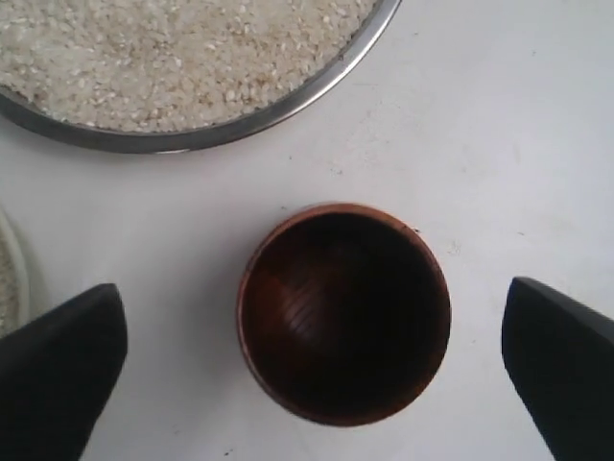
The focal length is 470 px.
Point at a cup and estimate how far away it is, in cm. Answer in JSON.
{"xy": [344, 312], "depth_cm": 21.2}
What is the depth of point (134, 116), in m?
0.19
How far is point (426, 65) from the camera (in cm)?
23.5
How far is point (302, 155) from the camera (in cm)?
23.0
